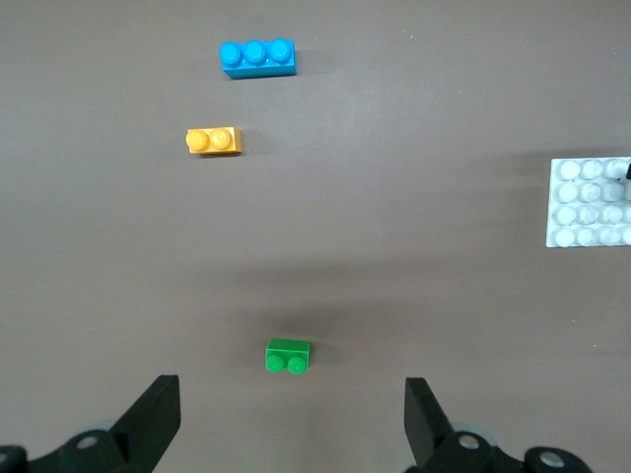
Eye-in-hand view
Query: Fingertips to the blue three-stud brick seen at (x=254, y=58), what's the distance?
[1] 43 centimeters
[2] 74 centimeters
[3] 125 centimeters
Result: [1] 43 centimeters
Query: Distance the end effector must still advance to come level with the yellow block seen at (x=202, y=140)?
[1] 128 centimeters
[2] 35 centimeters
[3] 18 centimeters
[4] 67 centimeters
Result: [2] 35 centimeters
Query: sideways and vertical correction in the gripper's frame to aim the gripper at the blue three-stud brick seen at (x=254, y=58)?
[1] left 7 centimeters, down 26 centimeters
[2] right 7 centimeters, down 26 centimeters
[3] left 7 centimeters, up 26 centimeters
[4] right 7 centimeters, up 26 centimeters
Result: [3] left 7 centimeters, up 26 centimeters
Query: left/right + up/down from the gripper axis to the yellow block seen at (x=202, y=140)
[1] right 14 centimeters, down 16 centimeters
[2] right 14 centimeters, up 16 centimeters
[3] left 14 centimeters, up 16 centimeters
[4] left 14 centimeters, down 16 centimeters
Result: [3] left 14 centimeters, up 16 centimeters
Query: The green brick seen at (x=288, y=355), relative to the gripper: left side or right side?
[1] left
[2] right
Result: [1] left
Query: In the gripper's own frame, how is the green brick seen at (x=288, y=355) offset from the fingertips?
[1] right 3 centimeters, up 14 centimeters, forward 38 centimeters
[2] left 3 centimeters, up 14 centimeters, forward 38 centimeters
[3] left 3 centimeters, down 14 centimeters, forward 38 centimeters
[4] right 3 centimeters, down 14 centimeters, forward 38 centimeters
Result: [3] left 3 centimeters, down 14 centimeters, forward 38 centimeters
